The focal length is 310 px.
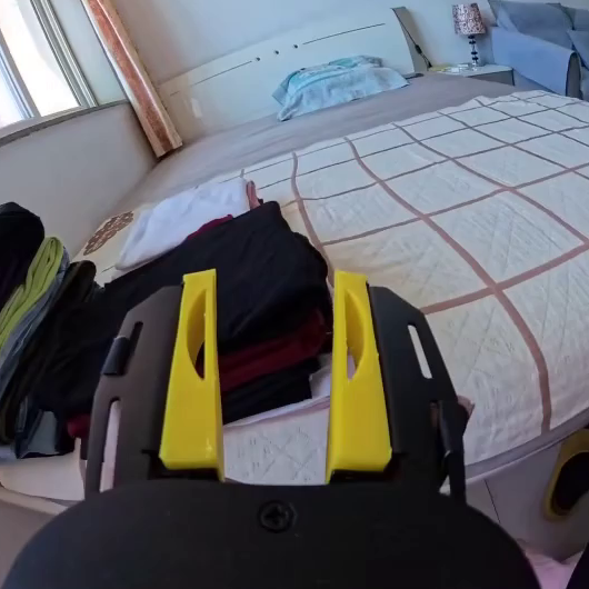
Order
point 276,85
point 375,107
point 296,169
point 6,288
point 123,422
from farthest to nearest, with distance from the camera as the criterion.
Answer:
point 276,85
point 375,107
point 296,169
point 6,288
point 123,422

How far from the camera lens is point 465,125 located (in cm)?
79.0

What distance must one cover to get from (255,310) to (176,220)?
40.7cm

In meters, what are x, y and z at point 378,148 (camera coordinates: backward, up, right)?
(-0.811, 0.407, 0.244)

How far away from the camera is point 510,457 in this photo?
0.861ft

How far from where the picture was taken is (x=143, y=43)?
1.664 metres

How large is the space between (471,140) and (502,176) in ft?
0.813

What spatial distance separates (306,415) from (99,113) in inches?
76.43

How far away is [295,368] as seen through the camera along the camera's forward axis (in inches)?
10.26

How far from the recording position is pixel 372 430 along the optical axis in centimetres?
7.0

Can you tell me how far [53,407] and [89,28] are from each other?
2440 millimetres

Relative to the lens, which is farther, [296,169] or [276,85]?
[276,85]

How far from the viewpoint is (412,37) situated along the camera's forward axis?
1.793 m

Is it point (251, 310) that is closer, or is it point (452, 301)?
point (251, 310)

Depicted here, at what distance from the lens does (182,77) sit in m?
1.878

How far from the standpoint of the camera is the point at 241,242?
0.362 metres

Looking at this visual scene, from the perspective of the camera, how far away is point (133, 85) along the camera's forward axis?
1.553 meters

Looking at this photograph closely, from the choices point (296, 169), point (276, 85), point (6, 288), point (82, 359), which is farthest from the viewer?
point (276, 85)

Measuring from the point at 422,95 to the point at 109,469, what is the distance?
1.665 m

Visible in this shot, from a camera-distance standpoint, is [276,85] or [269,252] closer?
[269,252]

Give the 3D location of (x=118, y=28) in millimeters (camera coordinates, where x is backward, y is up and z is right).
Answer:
(-1319, 1692, -1080)

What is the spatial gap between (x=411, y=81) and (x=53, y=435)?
88.26 inches

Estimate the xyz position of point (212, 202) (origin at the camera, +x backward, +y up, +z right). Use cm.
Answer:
(-56.2, 17.4, -15.4)
